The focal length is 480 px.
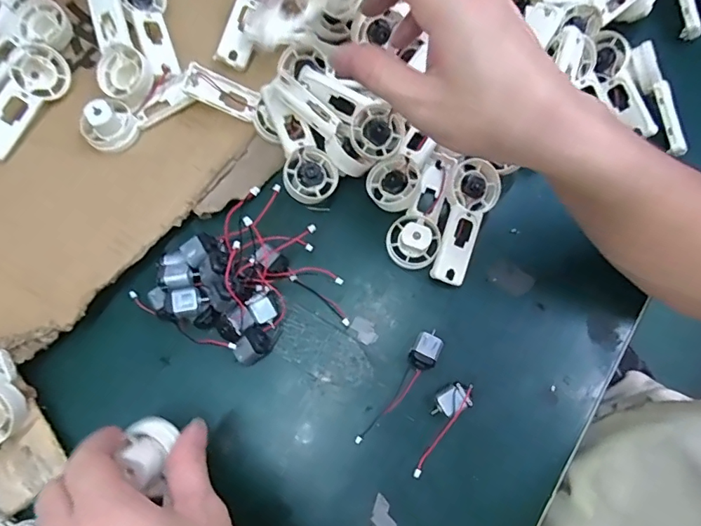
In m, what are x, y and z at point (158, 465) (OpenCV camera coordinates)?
(-0.107, 0.113, 0.269)

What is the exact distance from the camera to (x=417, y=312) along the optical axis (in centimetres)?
35.9

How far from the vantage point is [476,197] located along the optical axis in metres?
0.362

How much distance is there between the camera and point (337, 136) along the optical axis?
1.225ft

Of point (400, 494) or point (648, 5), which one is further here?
point (648, 5)

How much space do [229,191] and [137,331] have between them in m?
0.124

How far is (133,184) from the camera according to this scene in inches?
14.34

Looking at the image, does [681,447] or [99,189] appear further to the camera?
[99,189]

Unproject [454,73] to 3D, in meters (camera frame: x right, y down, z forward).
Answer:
(0.049, -0.088, 0.228)

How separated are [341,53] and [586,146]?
0.435ft

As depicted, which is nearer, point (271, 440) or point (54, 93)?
point (271, 440)

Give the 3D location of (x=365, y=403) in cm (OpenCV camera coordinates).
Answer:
(1.1, 9.9, 33.8)

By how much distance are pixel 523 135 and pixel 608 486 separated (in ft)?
0.796

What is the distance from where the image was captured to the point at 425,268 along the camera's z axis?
36.3 centimetres

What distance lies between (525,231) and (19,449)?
39.0 cm

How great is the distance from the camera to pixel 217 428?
13.16 inches

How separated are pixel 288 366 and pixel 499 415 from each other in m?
0.154

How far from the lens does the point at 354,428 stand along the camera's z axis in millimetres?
333

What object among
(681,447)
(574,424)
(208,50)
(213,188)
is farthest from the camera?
(208,50)

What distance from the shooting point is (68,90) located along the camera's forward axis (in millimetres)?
391

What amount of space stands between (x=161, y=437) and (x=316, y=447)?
0.105m

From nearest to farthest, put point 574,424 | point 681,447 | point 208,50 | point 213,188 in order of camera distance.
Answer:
1. point 681,447
2. point 574,424
3. point 213,188
4. point 208,50

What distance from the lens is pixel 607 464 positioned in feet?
1.083
